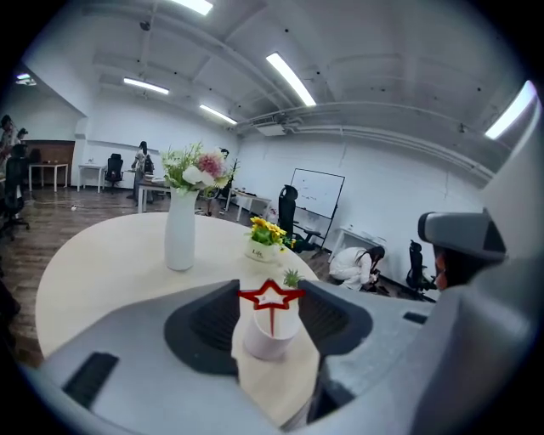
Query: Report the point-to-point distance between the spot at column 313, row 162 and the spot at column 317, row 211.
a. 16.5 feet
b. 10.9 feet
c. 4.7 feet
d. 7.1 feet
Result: c
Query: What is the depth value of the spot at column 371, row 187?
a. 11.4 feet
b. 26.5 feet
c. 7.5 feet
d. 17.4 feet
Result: c
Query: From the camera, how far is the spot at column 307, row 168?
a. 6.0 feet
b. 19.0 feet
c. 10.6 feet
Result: c
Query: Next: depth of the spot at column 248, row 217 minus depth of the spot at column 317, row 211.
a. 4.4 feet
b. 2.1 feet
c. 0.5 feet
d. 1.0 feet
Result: a
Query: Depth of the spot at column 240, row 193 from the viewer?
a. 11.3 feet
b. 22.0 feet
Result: a
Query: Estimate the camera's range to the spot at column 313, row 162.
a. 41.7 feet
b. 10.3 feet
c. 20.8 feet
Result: b
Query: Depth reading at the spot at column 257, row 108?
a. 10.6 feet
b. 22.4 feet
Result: a
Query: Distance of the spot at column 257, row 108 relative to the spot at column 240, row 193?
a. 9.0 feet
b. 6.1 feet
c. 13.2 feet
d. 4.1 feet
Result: a
